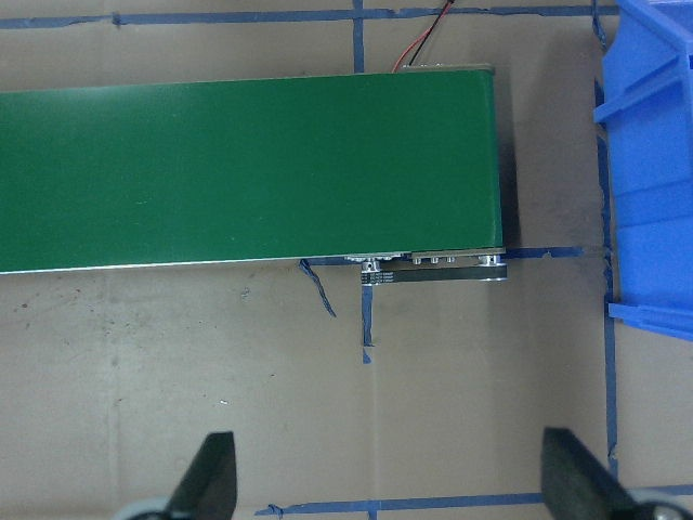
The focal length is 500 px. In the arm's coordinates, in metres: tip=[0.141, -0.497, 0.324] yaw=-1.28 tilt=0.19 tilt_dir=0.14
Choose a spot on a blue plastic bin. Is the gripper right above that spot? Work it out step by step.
Blue plastic bin: at (645, 113)
Going straight down, the gripper lands at: (353, 344)
Error right in the picture ~ 0.247 m
Error up in the picture ~ 0.195 m
Picture right, in the arm's axes = (cos(yaw), sin(yaw)) = (cos(-1.28), sin(-1.28)) = (0.287, -0.958)
Picture up, in the arm's axes = (-sin(yaw), cos(yaw)) = (0.958, 0.287)
Move = error right * picture right + error up * picture up = 0.247 * (0.287, -0.958) + 0.195 * (0.958, 0.287) = (0.258, -0.181) m
New position = tip + move = (0.141, -0.497) + (0.258, -0.181) = (0.399, -0.678) m
Distance to move = sqrt(0.258**2 + (-0.181)**2) = 0.315 m
Lined up (within 0.02 m)? 0.315 >= 0.02, so no
